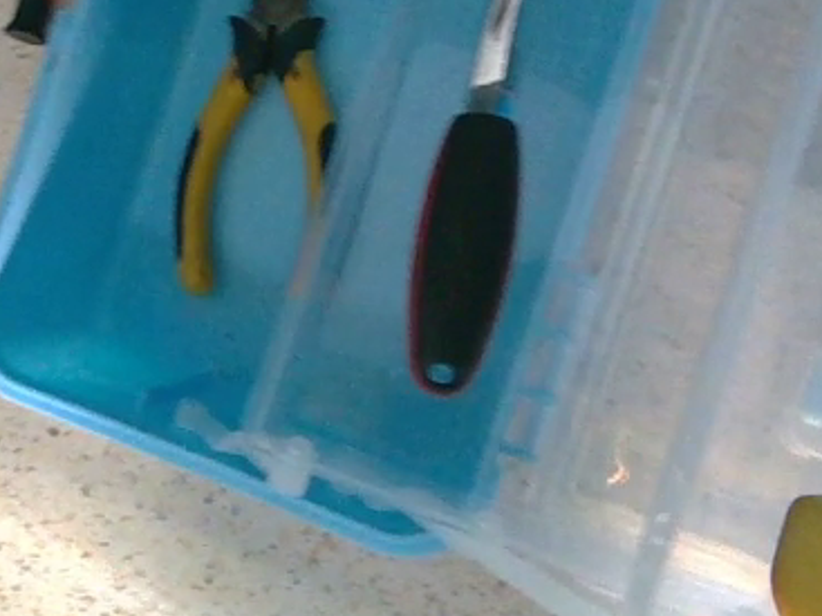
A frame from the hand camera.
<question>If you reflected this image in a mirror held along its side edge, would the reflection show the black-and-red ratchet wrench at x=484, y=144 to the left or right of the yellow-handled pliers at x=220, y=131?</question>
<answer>left</answer>
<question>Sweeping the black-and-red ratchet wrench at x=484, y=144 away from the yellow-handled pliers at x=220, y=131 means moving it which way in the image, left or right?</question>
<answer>right</answer>
